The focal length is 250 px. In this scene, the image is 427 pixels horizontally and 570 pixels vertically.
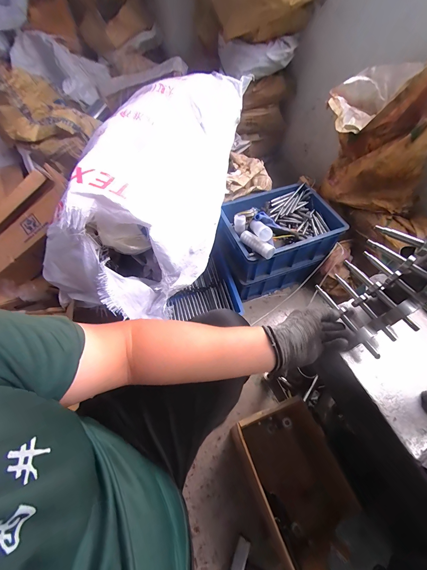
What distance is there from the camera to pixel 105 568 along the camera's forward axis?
0.243 meters

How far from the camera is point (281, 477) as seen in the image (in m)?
0.703

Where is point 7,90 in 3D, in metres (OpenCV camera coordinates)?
(-0.800, -0.754, 0.958)

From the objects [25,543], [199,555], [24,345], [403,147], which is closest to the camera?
[25,543]

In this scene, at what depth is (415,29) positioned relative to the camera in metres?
0.886

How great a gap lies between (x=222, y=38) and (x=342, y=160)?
0.801m

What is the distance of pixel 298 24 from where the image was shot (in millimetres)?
1137

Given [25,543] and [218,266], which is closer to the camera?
[25,543]

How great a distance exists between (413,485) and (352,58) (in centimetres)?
149.1

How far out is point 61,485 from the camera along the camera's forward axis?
0.222 m

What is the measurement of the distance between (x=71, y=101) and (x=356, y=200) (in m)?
1.542

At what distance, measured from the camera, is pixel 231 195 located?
971 mm

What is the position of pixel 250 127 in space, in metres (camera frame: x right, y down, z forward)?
(0.221, -0.933, 1.459)

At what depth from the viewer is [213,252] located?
3.261 feet

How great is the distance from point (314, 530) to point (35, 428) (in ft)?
2.490

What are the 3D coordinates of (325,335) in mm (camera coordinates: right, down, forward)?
(208, 93, 456)

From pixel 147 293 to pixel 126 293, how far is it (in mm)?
64

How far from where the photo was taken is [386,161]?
847mm

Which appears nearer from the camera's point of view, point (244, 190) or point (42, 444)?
point (42, 444)

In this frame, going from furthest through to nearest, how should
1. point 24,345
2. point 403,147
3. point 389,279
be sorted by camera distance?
point 403,147 > point 389,279 > point 24,345

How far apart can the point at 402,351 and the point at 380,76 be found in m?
0.933

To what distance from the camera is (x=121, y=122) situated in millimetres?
679

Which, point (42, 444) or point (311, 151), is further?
point (311, 151)
